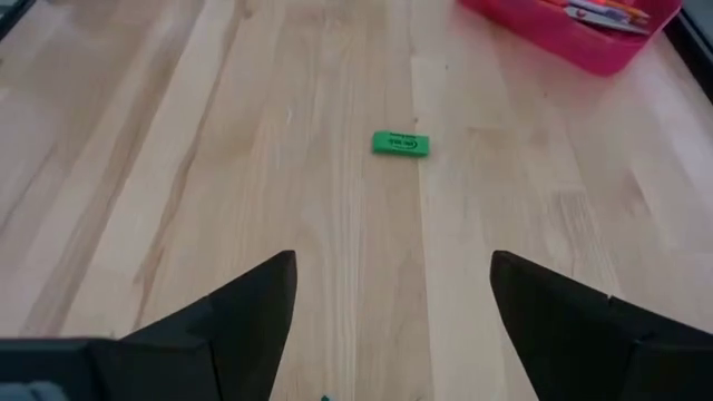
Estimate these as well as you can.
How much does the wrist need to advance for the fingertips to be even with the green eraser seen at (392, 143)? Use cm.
About 20.9 centimetres.
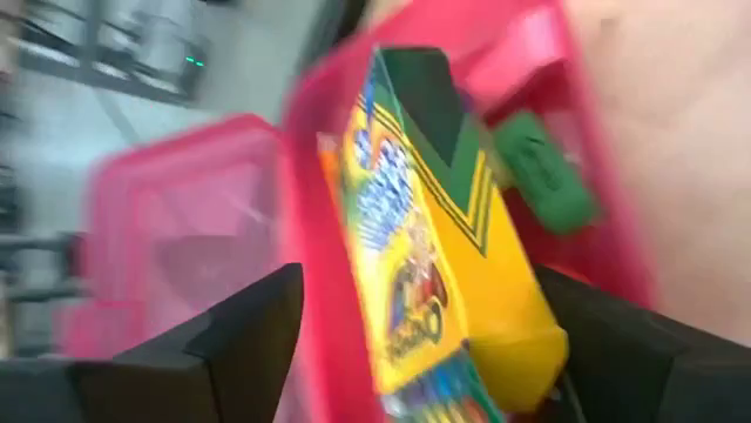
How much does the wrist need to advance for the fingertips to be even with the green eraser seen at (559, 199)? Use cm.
About 3.9 centimetres.
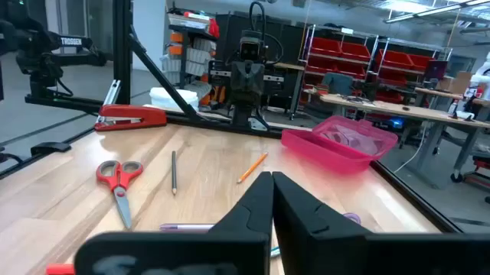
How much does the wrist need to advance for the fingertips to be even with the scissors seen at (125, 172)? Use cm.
About 28.6 centimetres.
